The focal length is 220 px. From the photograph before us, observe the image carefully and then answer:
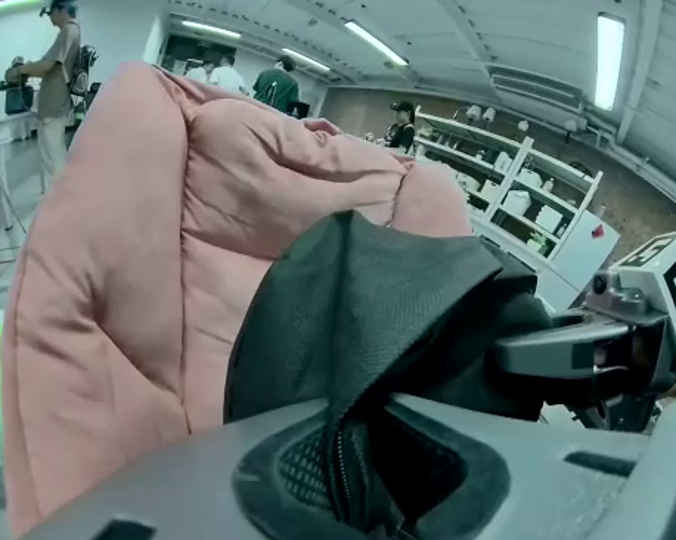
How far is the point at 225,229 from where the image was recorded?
29.6cm

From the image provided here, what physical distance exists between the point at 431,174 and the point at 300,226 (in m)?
0.31

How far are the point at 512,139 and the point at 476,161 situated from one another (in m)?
0.64

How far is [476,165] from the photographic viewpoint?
283.9 centimetres

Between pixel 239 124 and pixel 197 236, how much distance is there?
162mm

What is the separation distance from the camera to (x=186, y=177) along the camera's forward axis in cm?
26.6

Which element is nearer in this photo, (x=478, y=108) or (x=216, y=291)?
(x=216, y=291)

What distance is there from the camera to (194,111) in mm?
249

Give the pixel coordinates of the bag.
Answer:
[372,307]

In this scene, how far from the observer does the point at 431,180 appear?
43.0 cm

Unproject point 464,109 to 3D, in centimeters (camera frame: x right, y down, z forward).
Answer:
(199.5, -268.1, 290.7)

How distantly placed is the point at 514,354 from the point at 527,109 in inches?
165.40

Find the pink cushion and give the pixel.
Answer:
(108,276)

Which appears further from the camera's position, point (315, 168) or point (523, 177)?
point (523, 177)

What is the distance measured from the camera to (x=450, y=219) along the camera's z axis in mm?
407

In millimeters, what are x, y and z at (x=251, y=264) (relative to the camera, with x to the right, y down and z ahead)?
(-130, -9, 328)

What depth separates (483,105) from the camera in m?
2.71

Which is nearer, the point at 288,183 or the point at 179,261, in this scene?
the point at 179,261

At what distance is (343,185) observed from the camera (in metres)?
0.35
